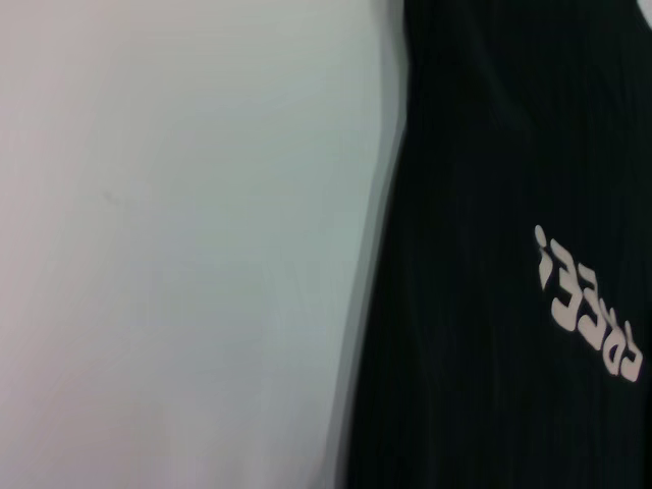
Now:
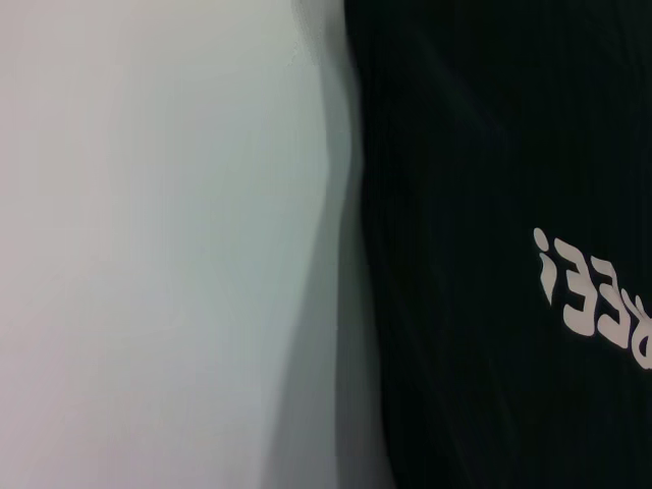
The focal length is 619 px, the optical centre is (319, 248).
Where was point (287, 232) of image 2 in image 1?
[339, 171]
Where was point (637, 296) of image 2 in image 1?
[612, 308]
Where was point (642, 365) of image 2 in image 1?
[609, 369]
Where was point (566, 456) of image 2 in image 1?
[541, 431]
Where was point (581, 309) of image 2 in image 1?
[567, 305]
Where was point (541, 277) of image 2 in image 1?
[539, 267]
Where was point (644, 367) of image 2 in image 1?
[611, 372]
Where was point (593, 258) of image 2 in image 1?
[580, 264]
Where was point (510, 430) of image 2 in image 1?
[500, 394]
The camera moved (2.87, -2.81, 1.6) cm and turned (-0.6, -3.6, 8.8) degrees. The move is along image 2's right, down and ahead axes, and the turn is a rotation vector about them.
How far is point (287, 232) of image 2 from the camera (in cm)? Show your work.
Match in image 1: (339, 171)
Lens distortion: small
Corrected for the turn = (339, 171) rotated by (0.6, 3.6, -8.8) degrees = (365, 159)
Shift in x = 365 - 287 = 78 px
Pixels from centre = 365 - 319 = 46 px
Depth = (focal length * move right - pixels from centre * move ahead) / shift = (619 * 2.87 - 46 * 1.6) / 78 = (1776.53 - 73.6) / 78 = 1702.93 / 78 = 21.8 cm
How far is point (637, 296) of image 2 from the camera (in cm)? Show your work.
Match in image 1: (612, 308)
Lens distortion: small
Corrected for the turn = (612, 308) rotated by (0.6, 3.6, -8.8) degrees = (666, 253)
Shift in y = 253 - 296 = -43 px
Pixels from centre = 253 - 248 = 5 px
Depth = (focal length * move down - pixels from centre * move ahead) / shift = (619 * (-2.81) - 5 * 1.6) / (-43) = (-1739.39 - 8) / (-43) = -1747.39 / (-43) = 40.6 cm
